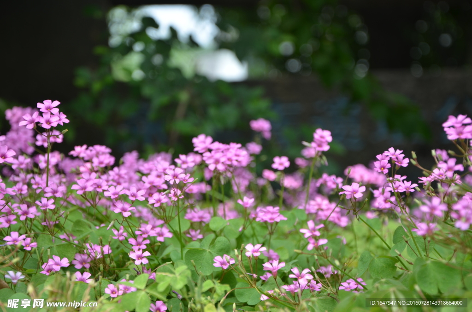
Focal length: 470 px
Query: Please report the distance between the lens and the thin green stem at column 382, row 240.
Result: Roughly 0.389 metres.
